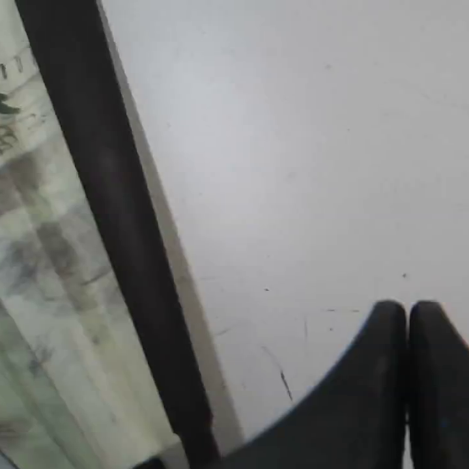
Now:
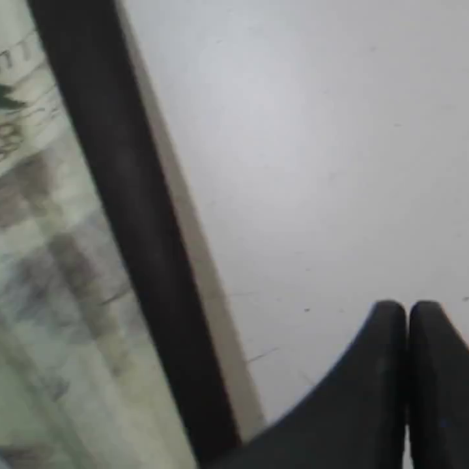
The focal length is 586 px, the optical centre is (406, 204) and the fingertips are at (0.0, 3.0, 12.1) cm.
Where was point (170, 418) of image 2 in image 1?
[144, 382]
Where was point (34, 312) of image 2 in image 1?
[24, 288]
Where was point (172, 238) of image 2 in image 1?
[149, 229]
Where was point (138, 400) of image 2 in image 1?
[115, 366]
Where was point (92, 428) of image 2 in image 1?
[73, 389]
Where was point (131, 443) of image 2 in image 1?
[108, 402]
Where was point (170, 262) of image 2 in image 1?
[147, 247]
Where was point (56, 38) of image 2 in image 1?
[47, 53]
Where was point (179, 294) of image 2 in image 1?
[154, 275]
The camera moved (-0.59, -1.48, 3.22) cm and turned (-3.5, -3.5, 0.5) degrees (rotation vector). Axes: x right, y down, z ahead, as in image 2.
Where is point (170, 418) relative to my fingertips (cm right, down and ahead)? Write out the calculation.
Same point in image 1: (144, 382)
Lens distortion: small
Corrected for the turn = (144, 382) rotated by (3.5, 3.5, -0.5) degrees = (191, 342)
Shift in y = 342 - 418 = -76 px
Pixels from centre = 342 - 204 = 138 px
Depth = (focal length × move down - pixels from centre × move ahead) / shift = (586 × (-1.48) - 138 × 3.22) / (-76) = (-867.28 - 444.36) / (-76) = -1311.64 / (-76) = 17.3 cm
Right of the camera = (x - centre x) × depth / focal length = (170 - 406) × 17.3 / 586 = -7.0 cm
Down from the camera = (y - centre y) × depth / focal length = (418 - 204) × 17.3 / 586 = 6.3 cm
From the fingertips = (right, down, depth) - fingertips = (-7.0, 6.3, 17.3) - (0.0, 3.0, 12.1) = (-7.0, 3.3, 5.2) cm
Between the fingers? no
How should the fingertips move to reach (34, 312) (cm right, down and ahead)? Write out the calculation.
Same point in image 1: (24, 288)
Lens distortion: small
Corrected for the turn = (24, 288) rotated by (3.5, 3.5, -0.5) degrees = (76, 252)
Shift in y = 252 - 312 = -60 px
Pixels from centre = 252 - 204 = 48 px
Depth = (focal length × move down - pixels from centre × move ahead) / shift = (586 × (-1.48) - 48 × 3.22) / (-60) = (-867.28 - 154.56) / (-60) = -1021.84 / (-60) = 17.0 cm
Right of the camera = (x - centre x) × depth / focal length = (34 - 406) × 17.0 / 586 = -10.8 cm
Down from the camera = (y - centre y) × depth / focal length = (312 - 204) × 17.0 / 586 = 3.1 cm
From the fingertips = (right, down, depth) - fingertips = (-10.8, 3.1, 17.0) - (0.0, 3.0, 12.1) = (-10.8, 0.1, 4.9) cm
Between the fingers? no
